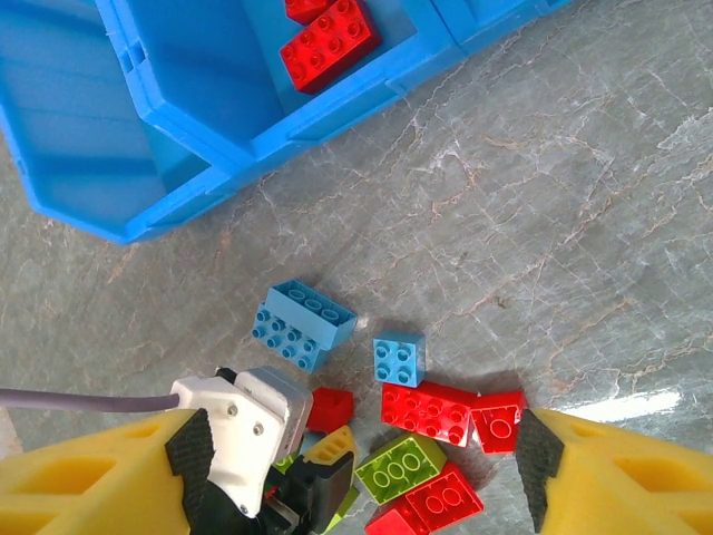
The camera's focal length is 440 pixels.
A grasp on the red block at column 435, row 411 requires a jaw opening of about 36 mm.
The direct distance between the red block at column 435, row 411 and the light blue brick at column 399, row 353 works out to 46 mm.
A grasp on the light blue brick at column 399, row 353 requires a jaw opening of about 35 mm.
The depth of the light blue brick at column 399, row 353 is 301 mm.
